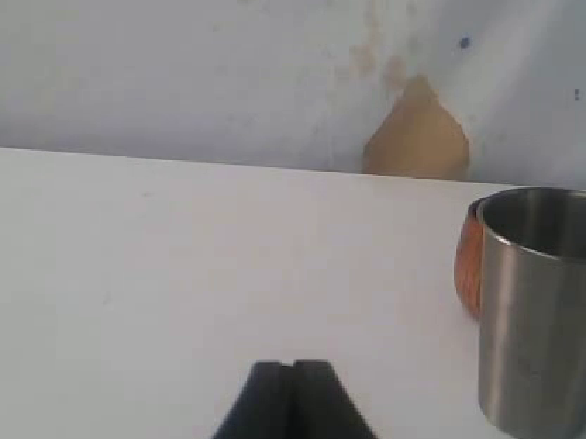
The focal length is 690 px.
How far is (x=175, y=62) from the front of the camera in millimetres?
713

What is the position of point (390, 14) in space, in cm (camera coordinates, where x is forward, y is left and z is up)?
(66.5, -9.3, 19.6)

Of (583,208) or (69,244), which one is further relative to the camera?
(69,244)

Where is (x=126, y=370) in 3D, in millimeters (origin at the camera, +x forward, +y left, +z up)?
(417, 100, -91)

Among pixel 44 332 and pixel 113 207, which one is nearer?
pixel 44 332

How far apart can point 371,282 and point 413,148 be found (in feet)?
0.793

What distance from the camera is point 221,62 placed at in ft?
2.320

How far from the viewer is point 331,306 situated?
49.1 cm

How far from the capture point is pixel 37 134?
0.772 m

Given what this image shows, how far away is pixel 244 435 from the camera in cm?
8.9

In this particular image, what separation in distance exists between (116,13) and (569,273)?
542 millimetres

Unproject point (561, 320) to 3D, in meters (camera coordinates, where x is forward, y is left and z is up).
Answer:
(0.330, -0.126, -0.047)

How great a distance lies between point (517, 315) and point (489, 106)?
0.395m

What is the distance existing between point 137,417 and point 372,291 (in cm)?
20.2

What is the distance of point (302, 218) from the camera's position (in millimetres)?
617

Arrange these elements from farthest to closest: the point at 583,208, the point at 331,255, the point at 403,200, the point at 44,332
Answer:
the point at 403,200
the point at 331,255
the point at 44,332
the point at 583,208

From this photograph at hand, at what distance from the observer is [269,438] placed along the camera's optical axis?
3.48 inches

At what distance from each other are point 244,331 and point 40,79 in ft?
1.422

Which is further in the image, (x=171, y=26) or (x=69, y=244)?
(x=171, y=26)

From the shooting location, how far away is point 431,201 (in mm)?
665

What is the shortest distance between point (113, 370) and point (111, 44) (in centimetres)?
41.1

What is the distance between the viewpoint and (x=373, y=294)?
50.7 cm

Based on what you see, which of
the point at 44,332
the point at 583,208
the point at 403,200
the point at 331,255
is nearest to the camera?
the point at 583,208
